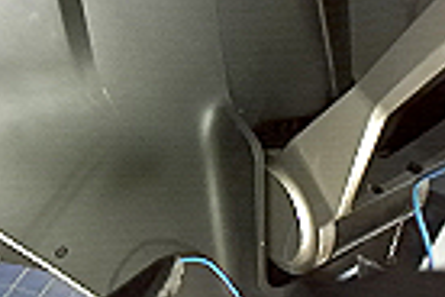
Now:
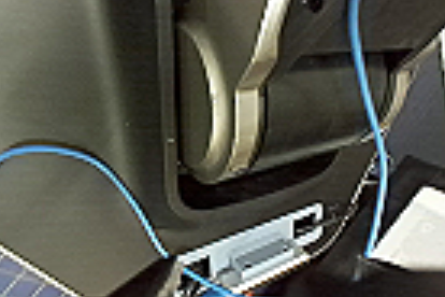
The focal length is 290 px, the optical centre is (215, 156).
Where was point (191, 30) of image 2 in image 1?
[280, 175]
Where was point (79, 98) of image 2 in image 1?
[196, 218]
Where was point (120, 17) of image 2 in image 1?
[224, 162]
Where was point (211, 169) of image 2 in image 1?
[297, 264]
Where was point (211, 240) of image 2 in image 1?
out of view
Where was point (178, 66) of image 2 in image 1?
[268, 193]
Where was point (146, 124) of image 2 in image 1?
[242, 230]
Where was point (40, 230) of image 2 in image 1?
out of view
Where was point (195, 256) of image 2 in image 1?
out of view
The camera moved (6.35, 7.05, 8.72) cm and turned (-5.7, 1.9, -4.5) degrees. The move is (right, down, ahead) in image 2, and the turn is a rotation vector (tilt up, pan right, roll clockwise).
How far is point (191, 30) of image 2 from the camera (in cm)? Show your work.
Same point in image 1: (280, 175)
Lens distortion: small
Without the rotation = (280, 175) rotated by (5.7, -1.9, 4.5) degrees = (269, 151)
Parallax in y = 151 - 30 = 121 px
Pixels from centre = 151 - 156 = -5 px
Depth = (focal length * move down - pixels from centre * move ahead) / parallax = (290 * 7.05 - (-5) * 8.72) / 121 = (2044.5 - (-43.6)) / 121 = 2088.1 / 121 = 17.3 cm
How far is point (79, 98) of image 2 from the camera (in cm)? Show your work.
Same point in image 1: (196, 218)
Lens distortion: small
Without the rotation = (196, 218) rotated by (5.7, -1.9, 4.5) degrees = (183, 187)
Parallax in x = 183 - 79 = 104 px
Pixels from centre = 183 - 215 = -32 px
Depth = (focal length * move right - pixels from centre * move ahead) / parallax = (290 * 6.35 - (-32) * 8.72) / 104 = (1841.5 - (-279.04)) / 104 = 2120.54 / 104 = 20.4 cm
